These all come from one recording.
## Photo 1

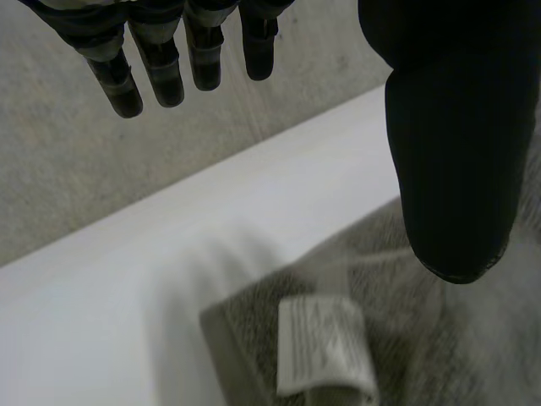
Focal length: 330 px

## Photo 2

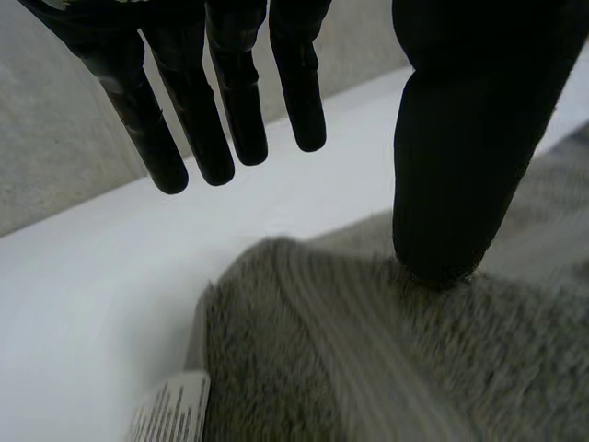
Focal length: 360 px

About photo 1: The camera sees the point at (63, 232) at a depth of 49 cm.
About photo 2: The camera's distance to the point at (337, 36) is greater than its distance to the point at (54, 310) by 44 cm.
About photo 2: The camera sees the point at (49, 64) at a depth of 46 cm.
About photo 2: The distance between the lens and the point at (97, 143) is 51 cm.
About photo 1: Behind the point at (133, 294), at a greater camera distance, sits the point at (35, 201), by 16 cm.
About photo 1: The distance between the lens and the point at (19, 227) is 47 cm.
